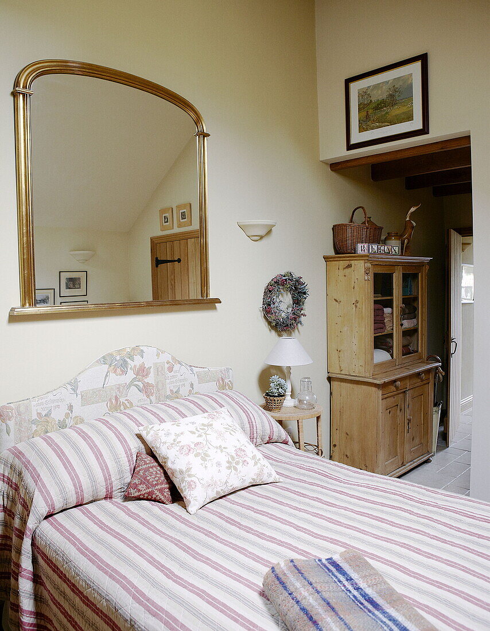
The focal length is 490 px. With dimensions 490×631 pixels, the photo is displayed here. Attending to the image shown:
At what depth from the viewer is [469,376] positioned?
570 centimetres

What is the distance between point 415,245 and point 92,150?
3378 mm

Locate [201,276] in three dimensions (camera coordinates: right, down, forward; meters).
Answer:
(-0.24, -0.22, 2.75)

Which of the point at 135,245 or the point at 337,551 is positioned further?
the point at 135,245

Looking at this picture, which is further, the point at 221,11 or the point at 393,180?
the point at 393,180

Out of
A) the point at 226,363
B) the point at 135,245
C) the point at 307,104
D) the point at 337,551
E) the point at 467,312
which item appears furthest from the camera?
the point at 467,312

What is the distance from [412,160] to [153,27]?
2263 mm

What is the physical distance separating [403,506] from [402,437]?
2.06m

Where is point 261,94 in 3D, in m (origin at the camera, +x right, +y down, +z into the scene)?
(0.10, -1.41, 3.13)

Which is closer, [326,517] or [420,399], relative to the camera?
[326,517]

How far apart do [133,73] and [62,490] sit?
1961 mm

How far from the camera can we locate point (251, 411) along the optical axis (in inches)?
96.4

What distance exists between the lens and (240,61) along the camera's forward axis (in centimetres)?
299

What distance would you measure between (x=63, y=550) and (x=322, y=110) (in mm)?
3200

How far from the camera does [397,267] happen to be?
371 centimetres

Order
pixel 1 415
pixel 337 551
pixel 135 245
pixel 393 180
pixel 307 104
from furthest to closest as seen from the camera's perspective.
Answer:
pixel 393 180
pixel 307 104
pixel 135 245
pixel 1 415
pixel 337 551

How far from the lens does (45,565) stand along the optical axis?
160 cm

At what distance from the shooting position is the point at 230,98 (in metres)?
2.93

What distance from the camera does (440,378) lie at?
452 centimetres

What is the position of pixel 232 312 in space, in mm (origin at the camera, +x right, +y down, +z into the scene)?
(-74, -19, 2959)

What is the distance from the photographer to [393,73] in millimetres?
3145

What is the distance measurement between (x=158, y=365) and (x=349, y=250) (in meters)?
1.75

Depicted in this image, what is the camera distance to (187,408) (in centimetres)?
227
